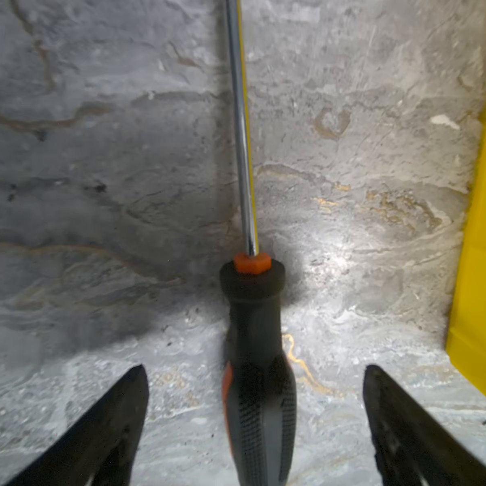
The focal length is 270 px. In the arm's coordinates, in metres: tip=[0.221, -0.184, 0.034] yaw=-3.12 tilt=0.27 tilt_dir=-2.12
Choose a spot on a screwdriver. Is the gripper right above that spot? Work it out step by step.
Screwdriver: pixel (256, 379)
Going straight down, the gripper lands at: (254, 374)
Error right in the picture ≈ 0.001 m
Error up in the picture ≈ -0.002 m
Picture right, in the arm's axes = (cos(yaw), sin(yaw)) = (cos(-3.12), sin(-3.12)) = (-1.000, -0.022)
Picture up, in the arm's axes = (-sin(yaw), cos(yaw)) = (0.022, -1.000)
Move = error right * picture right + error up * picture up = 0.001 * (-1.000, -0.022) + (-0.002) * (0.022, -1.000) = (-0.001, 0.002) m
Target = tip + move = (0.221, -0.184) + (-0.001, 0.002) = (0.220, -0.182) m
Length of the move = sqrt((-0.001)^2 + 0.002^2) = 0.002 m
Lined up (within 0.02 m)? 0.002 < 0.02, so yes
